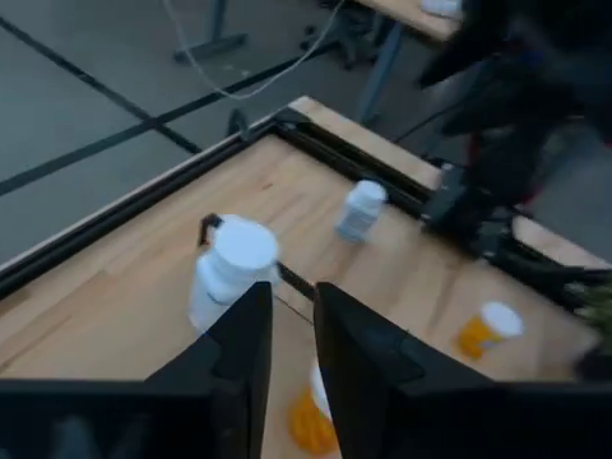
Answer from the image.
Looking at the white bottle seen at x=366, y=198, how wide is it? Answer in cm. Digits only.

5.0

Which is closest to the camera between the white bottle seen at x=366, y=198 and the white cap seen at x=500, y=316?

white cap

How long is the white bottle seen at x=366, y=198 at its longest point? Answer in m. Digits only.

0.093

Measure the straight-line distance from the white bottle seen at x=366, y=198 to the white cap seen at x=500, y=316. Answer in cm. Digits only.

21.8

